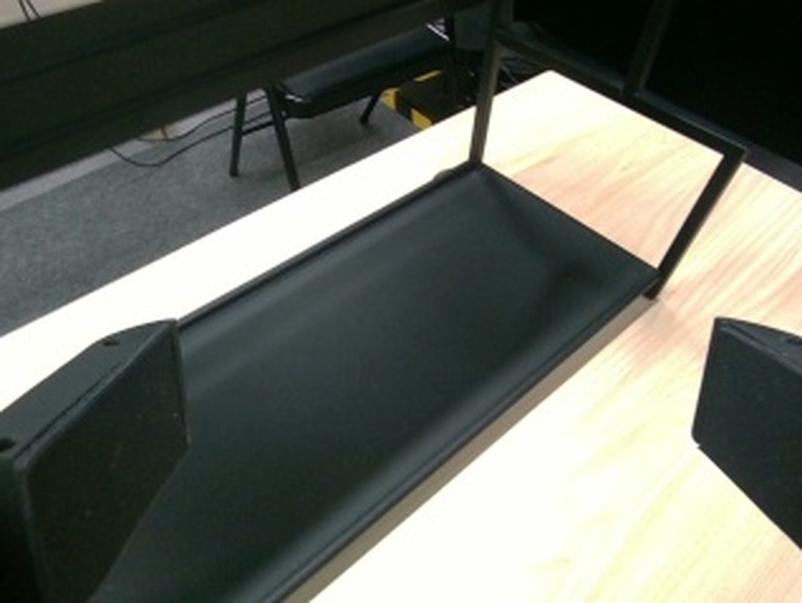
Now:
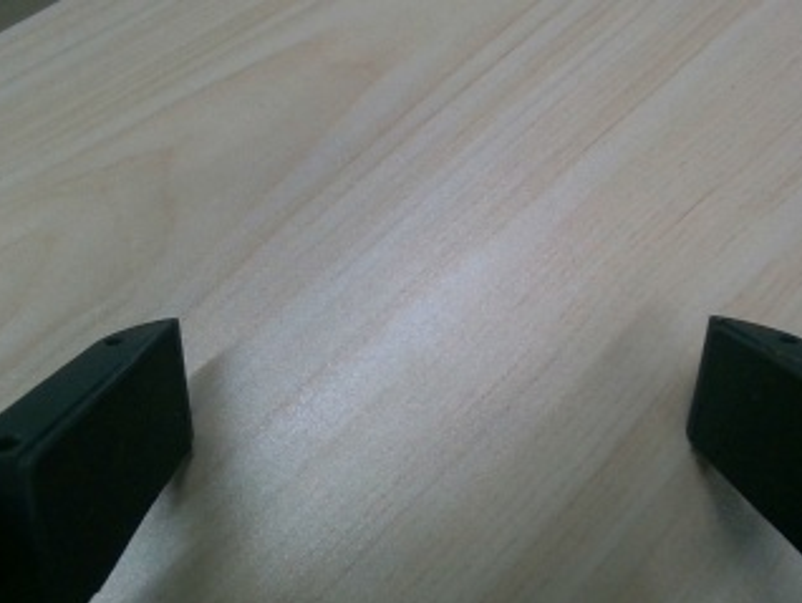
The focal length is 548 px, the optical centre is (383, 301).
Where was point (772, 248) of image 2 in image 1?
out of view
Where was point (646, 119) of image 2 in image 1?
out of view
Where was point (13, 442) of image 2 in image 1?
on the gripper
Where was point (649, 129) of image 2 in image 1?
out of view
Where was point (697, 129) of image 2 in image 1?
out of view
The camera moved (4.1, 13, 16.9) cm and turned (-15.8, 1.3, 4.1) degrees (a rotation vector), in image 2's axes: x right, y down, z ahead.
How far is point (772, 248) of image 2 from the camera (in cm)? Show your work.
Same point in image 1: out of view, so can't triangulate
Estimated depth: about 13.8 cm
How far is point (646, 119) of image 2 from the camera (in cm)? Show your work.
Same point in image 1: out of view, so can't triangulate
Estimated depth: about 15.5 cm
